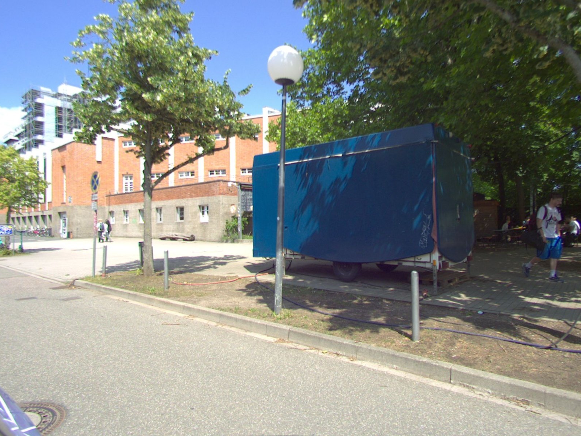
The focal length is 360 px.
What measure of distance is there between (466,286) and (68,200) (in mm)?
37010

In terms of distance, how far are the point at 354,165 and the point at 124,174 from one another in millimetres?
34692

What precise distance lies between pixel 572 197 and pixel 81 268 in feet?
89.6

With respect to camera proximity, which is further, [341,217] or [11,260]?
[11,260]

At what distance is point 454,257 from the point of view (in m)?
6.51

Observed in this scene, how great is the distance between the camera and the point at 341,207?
24.9ft

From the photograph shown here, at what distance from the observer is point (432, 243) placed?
6.41m

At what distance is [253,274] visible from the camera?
9.68 meters

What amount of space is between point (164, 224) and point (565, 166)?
2726 cm

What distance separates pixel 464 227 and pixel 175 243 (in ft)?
76.9

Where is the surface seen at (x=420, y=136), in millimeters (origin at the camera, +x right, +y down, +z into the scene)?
(2368, -1449, 6597)

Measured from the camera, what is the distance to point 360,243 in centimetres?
734

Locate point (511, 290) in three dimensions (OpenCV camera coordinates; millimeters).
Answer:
(4177, 1321, 6892)

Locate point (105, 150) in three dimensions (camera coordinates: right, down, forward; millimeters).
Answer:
(-18539, -6622, 36209)

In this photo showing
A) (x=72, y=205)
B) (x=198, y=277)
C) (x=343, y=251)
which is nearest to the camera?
(x=343, y=251)

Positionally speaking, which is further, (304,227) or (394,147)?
(304,227)

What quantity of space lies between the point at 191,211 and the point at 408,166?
22030mm

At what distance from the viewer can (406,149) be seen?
6725 mm

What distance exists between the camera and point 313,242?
801 centimetres

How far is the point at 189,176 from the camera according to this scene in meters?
34.9

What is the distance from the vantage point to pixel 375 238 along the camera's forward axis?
7133 mm

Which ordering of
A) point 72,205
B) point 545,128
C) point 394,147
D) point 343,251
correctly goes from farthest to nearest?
point 72,205 > point 545,128 > point 343,251 > point 394,147
